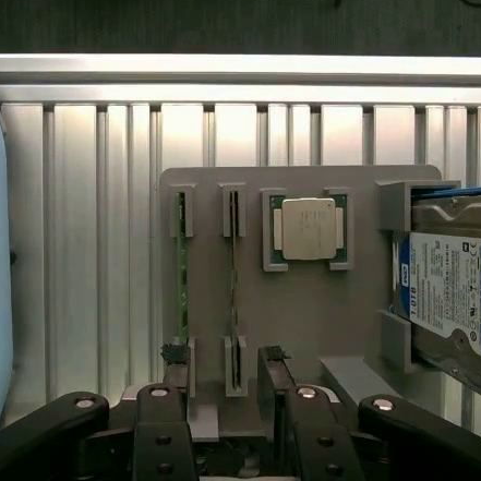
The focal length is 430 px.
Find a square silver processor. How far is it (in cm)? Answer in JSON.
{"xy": [308, 227], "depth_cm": 30.1}
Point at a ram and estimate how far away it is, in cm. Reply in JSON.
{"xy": [235, 274], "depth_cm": 30.9}
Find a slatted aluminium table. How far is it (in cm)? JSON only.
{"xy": [77, 231], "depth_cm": 32.0}
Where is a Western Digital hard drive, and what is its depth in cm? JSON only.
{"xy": [469, 286], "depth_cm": 22.1}
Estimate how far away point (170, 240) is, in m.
0.317
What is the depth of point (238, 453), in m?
0.277
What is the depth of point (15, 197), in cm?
31.8
